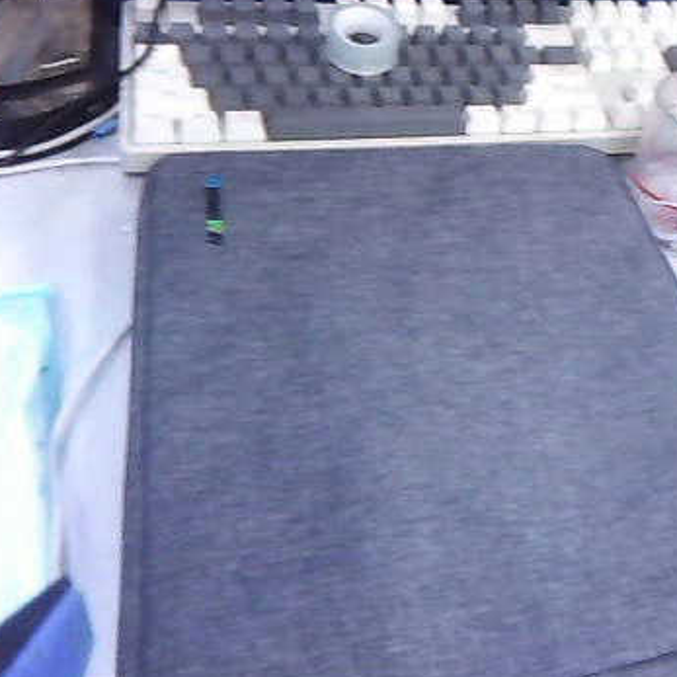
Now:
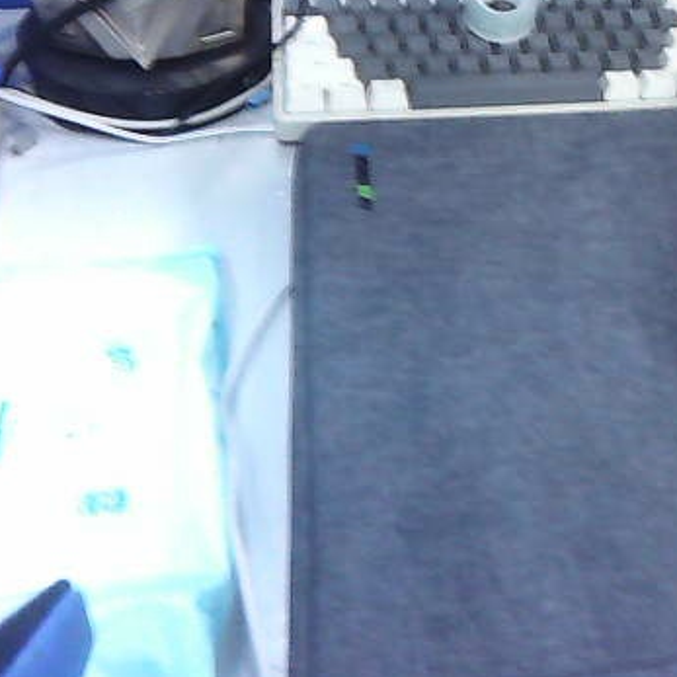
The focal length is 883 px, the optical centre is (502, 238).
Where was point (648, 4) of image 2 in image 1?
[509, 41]
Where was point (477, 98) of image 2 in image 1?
[336, 131]
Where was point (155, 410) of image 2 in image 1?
out of view
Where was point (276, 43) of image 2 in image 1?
[123, 72]
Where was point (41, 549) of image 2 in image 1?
out of view
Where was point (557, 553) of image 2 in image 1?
[403, 593]
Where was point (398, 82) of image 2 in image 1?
[255, 114]
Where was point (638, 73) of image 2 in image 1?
[499, 108]
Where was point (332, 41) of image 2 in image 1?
[185, 71]
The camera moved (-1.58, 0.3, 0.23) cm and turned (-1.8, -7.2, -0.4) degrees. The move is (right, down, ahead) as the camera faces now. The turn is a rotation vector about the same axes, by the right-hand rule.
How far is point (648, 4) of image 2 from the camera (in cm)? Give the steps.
In image 1: (509, 41)
Lens distortion: small
Corrected for the turn = (509, 41) rotated by (1.8, 7.2, 0.4) degrees = (623, 10)
Parallax in x = 623 - 648 = -25 px
Pixels from centre = 623 - 502 = 121 px
Depth = (focal length * move right - pixels from centre * move ahead) / parallax = (883 * (-1.58) - 121 * 0.23) / (-25) = (-1395.14 - 27.83) / (-25) = -1422.97 / (-25) = 56.9 cm
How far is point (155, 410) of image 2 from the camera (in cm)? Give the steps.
In image 1: out of view, so can't triangulate
Depth ≈ 33.2 cm
